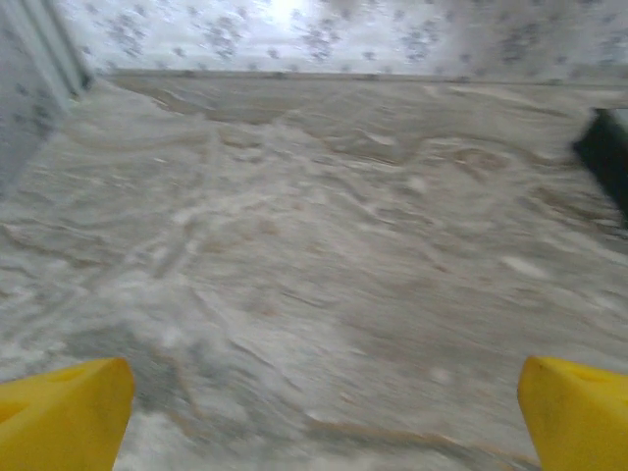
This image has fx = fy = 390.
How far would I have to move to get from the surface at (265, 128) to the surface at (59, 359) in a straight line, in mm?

~268 mm

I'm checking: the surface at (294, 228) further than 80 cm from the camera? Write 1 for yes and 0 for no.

0

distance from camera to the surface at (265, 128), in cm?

~39.7 cm

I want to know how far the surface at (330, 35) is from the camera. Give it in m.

~0.445 m

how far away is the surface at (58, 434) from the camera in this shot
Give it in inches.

~2.8 in

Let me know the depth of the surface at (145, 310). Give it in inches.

~10.5 in

